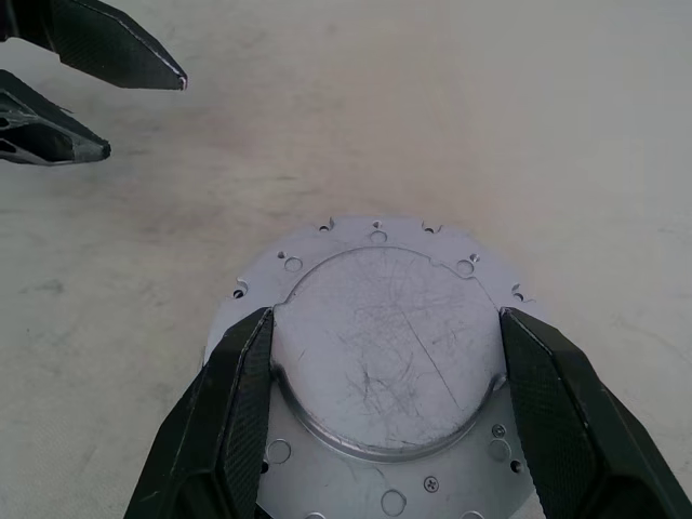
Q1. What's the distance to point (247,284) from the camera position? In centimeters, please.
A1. 11 centimeters.

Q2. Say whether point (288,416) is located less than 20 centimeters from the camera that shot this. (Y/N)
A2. Y.

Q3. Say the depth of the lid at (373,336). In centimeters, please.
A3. Its depth is about 10 centimeters.

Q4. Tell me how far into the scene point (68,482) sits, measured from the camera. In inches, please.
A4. Roughly 5 inches from the viewpoint.

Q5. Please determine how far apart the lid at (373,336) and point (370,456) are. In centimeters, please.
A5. I'd say 3 centimeters.

